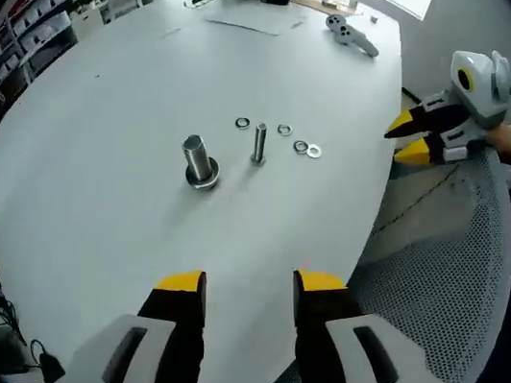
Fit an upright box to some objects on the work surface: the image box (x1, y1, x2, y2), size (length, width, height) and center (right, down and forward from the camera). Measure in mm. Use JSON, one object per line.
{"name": "large silver bolt", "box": [182, 134, 219, 190], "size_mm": [35, 25, 67], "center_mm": [-53, -23, 191]}
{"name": "large silver bolt", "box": [251, 123, 267, 166], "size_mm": [14, 9, 61], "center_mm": [5, -46, 208]}

